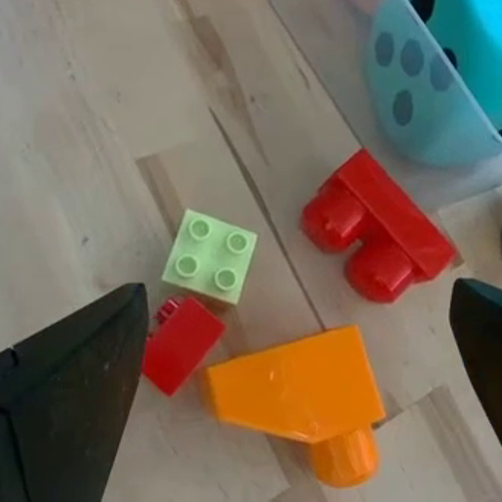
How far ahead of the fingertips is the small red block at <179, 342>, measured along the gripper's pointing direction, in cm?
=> 5.5 cm.
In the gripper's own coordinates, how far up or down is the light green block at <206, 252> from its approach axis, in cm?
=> 2.6 cm down.
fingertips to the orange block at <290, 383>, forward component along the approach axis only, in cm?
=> 5.5 cm.
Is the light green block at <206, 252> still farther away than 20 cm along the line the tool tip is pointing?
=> No.
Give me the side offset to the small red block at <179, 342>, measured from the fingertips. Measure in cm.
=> 4.2 cm left.
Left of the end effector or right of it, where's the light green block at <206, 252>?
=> Left.
